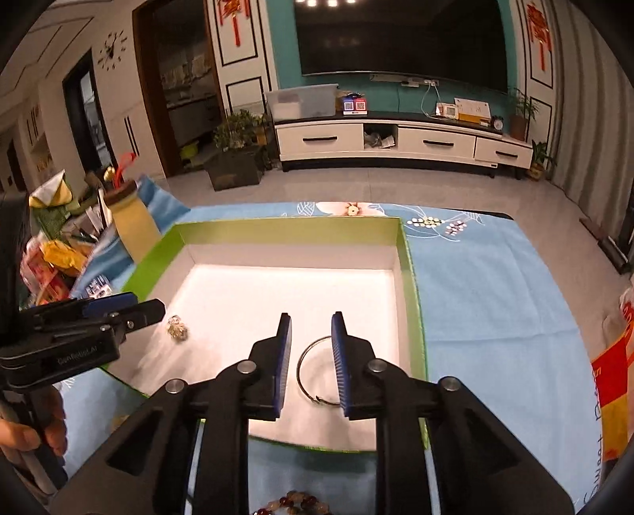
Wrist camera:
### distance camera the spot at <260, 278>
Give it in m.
0.29 meters.

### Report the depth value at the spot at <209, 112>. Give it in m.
2.91 meters from the camera.

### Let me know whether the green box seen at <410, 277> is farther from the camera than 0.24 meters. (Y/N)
N

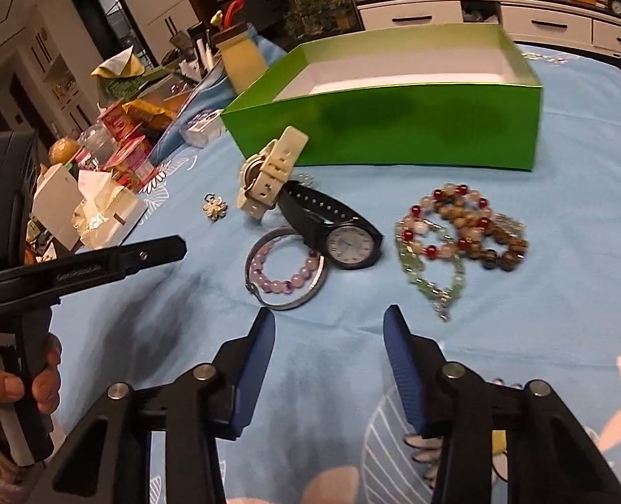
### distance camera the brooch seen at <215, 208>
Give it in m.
0.27 meters.

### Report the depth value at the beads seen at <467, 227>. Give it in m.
0.17 meters from the camera.

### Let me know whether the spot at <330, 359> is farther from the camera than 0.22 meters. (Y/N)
N

